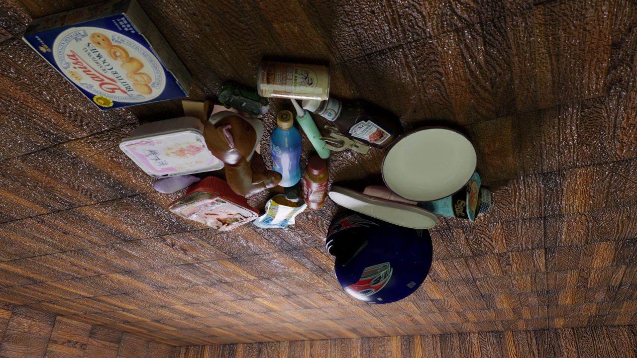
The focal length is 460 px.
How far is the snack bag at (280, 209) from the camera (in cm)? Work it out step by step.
Edges: (253, 223), (306, 204)
Actual span across the line of sight ≈ 15.2 cm
Span in the image = √((306 − 253)² + (223 − 204)²) = 56 px
Depth = focal length × actual span / span in the image = 460 × 15.2 / 56 = 124.9 cm
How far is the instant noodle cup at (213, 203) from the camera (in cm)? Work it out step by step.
Edges: (186, 191), (258, 216)
Actual span across the line of sight ≈ 19.0 cm
Span in the image = √((258 − 186)² + (216 − 191)²) = 76 px
Depth = focal length × actual span / span in the image = 460 × 19.0 / 76 = 115.0 cm
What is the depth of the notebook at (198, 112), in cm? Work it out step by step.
Edges: (183, 99), (261, 139)
Actual span across the line of sight ≈ 18.0 cm
Span in the image = √((261 − 183)² + (139 − 99)²) = 88 px
Depth = focal length × actual span / span in the image = 460 × 18.0 / 88 = 94.1 cm
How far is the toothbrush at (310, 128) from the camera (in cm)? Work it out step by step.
Edges: (291, 98), (328, 157)
Actual span across the line of sight ≈ 13.5 cm
Span in the image = √((328 − 291)² + (157 − 98)²) = 70 px
Depth = focal length × actual span / span in the image = 460 × 13.5 / 70 = 88.7 cm
